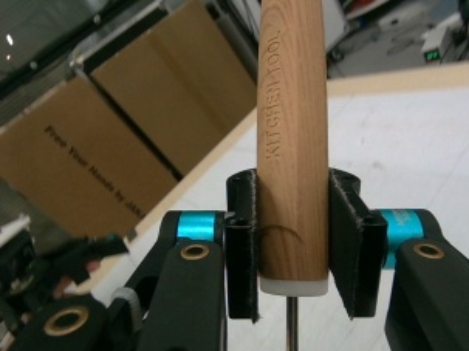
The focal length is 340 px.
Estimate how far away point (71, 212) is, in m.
1.837
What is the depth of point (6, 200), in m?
2.530
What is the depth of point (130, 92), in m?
1.830
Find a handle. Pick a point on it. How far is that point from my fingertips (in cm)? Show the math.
Where the fingertips would meet: pixel (281, 210), depth ≈ 11.2 cm
Handle: pixel (293, 127), depth ≈ 10.1 cm
Forward = object depth - fingertip depth = 10.1 - 11.2 = -1.1 cm
Right of the fingertips ≈ 0.3 cm
Down from the fingertips ≈ -2.6 cm
Straight-line distance = √(forward² + right² + down²) = √((-1.1)² + 0.3² + (-2.6)²) = 2.8 cm
